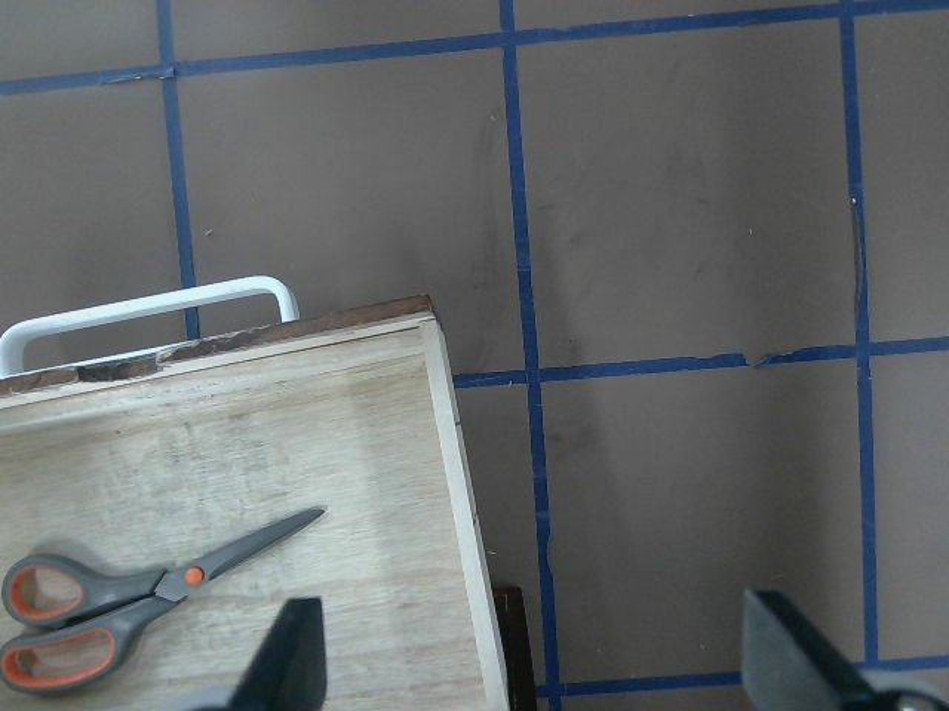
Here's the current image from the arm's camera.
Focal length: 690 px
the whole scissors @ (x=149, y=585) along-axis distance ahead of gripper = 212 millimeters
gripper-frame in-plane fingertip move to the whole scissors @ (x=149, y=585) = Left by 197 millimeters / down by 92 millimeters
